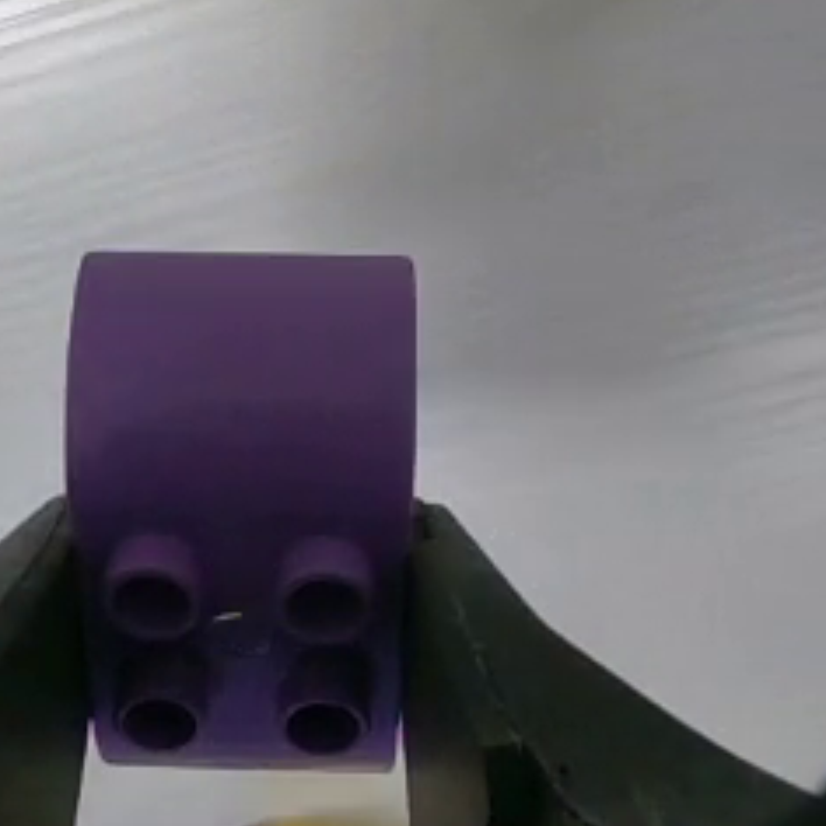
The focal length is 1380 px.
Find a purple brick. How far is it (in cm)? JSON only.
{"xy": [243, 386], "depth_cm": 11.9}
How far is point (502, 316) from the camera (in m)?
0.200
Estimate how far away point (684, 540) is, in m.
0.214
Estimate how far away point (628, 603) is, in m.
0.220
